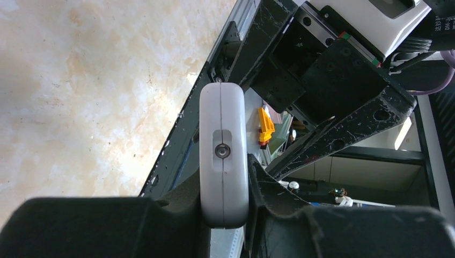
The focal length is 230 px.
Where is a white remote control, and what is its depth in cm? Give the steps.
Location: (223, 169)
Edges: (221, 82), (225, 227)
Size in the image = √((225 − 221)² + (227 − 82)²) = 145 px
Actual size ≈ 5.1 cm
Distance = focal length × actual size / size in the image = 230 × 5.1 / 145 = 8.1 cm
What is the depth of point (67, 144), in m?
0.236
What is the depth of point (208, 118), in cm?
8.1
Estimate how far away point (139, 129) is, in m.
0.327
